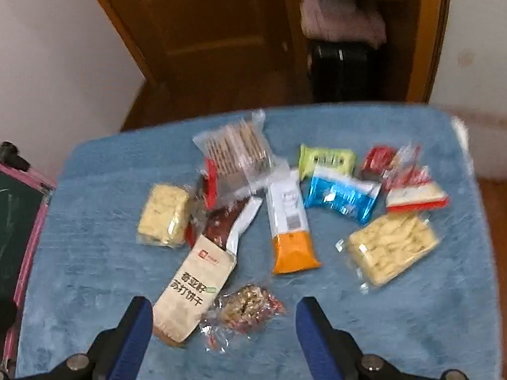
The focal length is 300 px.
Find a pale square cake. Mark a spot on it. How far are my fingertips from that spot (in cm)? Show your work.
Where the fingertips would meet: pixel (226, 306), depth: about 12.9 cm
Pale square cake: pixel (163, 214), depth: about 36.6 cm
Ahead = object depth - fingertip depth = 36.6 - 12.9 = 23.7 cm
Right of the fingertips: about -7.4 cm
Down from the fingertips: about -4.7 cm
Distance = sqrt(ahead^2 + right^2 + down^2) = sqrt(23.7^2 + (-7.4)^2 + (-4.7)^2) = 25.3 cm
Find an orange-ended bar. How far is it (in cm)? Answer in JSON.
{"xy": [289, 224], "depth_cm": 32.5}
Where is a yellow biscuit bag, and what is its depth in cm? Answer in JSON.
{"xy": [391, 251], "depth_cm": 27.1}
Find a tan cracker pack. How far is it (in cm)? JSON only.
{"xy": [190, 290], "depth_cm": 32.7}
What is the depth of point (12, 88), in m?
0.795
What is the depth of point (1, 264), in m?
0.587
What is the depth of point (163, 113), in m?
1.479
